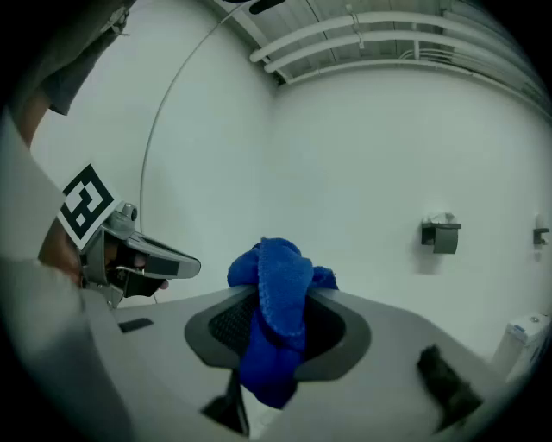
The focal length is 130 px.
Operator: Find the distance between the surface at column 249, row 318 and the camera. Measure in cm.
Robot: ~8.0 cm
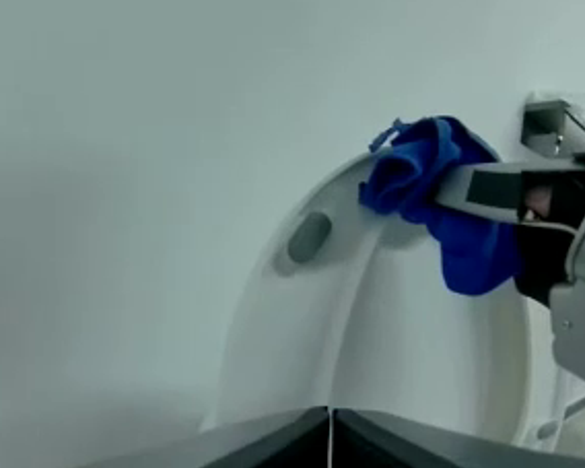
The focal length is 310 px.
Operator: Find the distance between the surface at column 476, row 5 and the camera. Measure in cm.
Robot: ~51.1 cm
